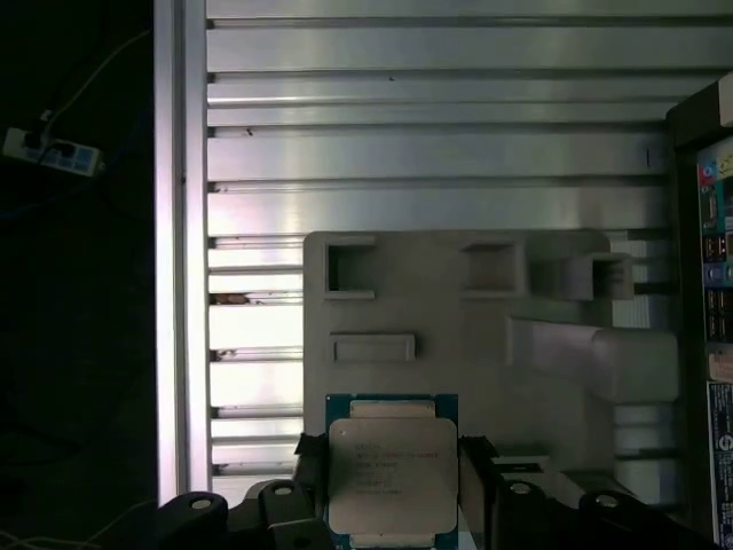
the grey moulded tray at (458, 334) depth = 31.5 centimetres
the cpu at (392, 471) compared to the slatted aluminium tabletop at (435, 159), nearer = The cpu
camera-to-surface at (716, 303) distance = 29.8 centimetres
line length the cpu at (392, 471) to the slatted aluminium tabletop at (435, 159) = 23.7 centimetres
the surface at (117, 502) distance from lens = 109.9 centimetres
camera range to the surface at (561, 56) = 32.9 centimetres
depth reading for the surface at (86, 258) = 110.3 centimetres
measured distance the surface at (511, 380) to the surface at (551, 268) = 8.4 centimetres
